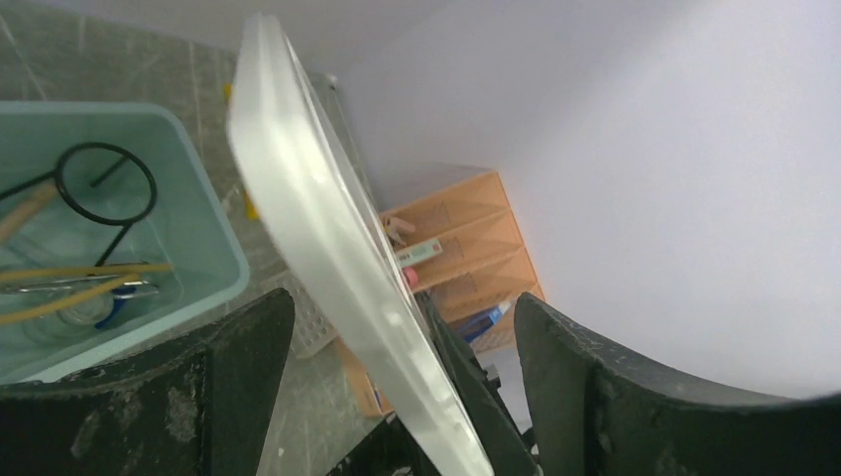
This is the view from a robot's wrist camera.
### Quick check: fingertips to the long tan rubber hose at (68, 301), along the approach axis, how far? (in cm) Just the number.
10.4

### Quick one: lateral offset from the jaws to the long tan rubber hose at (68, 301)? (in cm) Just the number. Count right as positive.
-29.4

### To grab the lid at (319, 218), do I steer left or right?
left

